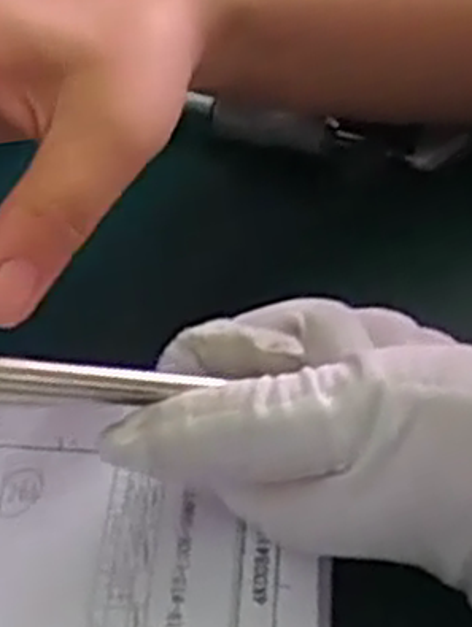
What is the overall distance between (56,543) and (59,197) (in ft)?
0.296

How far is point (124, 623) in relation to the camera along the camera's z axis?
275 millimetres

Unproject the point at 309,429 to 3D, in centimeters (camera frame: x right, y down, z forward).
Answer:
(1.5, 2.4, 23.5)

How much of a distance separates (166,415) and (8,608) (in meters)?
0.073

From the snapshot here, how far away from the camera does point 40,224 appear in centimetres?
25.3

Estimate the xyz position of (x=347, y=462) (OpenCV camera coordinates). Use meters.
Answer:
(0.023, 0.031, 0.237)

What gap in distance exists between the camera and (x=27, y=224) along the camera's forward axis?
0.826 feet

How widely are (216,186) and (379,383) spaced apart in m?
0.186

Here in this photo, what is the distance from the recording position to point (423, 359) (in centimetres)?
24.1

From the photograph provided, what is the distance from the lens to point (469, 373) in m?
0.240

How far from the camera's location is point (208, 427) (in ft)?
0.785

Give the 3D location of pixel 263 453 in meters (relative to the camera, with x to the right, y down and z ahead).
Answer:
(0.006, 0.029, 0.239)

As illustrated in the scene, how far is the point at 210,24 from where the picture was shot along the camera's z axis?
0.988 ft

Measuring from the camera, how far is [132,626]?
0.899 ft

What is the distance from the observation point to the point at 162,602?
10.93 inches
